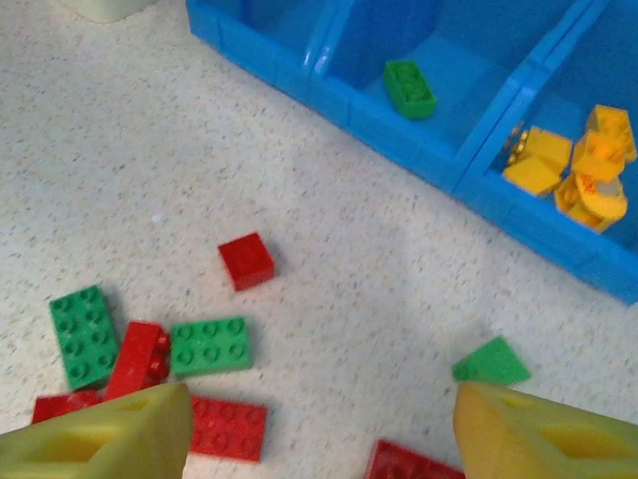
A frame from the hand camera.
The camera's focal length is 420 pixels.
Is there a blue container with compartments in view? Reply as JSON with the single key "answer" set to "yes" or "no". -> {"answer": "yes"}
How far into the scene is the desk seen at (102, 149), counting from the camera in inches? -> 14.4 inches
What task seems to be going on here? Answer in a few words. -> Sorting toy bricks by color
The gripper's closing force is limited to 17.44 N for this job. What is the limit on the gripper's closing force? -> The gripper's closing force is limited to 17.44 N.
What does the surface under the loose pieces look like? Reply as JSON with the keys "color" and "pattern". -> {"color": "off-white", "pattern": "speckled"}
